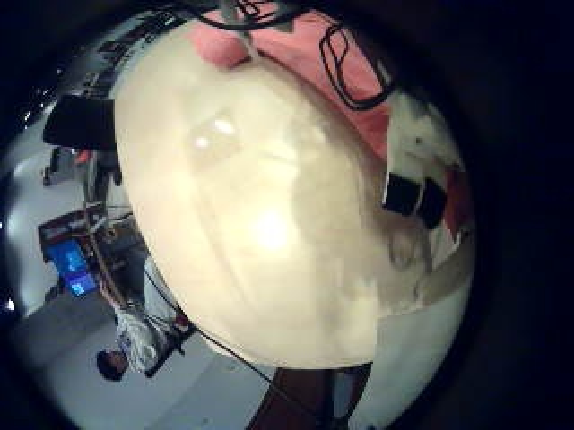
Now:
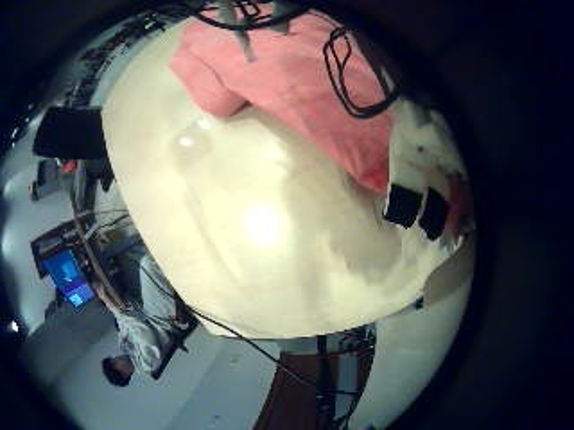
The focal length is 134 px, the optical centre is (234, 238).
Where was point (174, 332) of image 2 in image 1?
[173, 334]
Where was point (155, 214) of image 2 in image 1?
[161, 219]
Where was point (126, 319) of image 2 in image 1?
[126, 316]
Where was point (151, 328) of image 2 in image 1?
[150, 328]
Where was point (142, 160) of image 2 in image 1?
[152, 158]
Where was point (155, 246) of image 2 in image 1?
[158, 251]
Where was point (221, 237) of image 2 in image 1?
[234, 257]
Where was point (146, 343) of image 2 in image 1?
[143, 342]
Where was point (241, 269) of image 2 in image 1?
[253, 295]
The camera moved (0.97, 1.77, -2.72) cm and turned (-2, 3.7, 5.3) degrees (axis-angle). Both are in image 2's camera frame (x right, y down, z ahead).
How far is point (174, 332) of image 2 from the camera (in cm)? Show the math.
Match in image 1: (173, 334)
Lens distortion: too large to triangulate
Estimated depth ~ 85.2 cm
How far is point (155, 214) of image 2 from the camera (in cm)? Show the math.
Match in image 1: (161, 219)
Lens distortion: too large to triangulate
Estimated depth ~ 21.3 cm
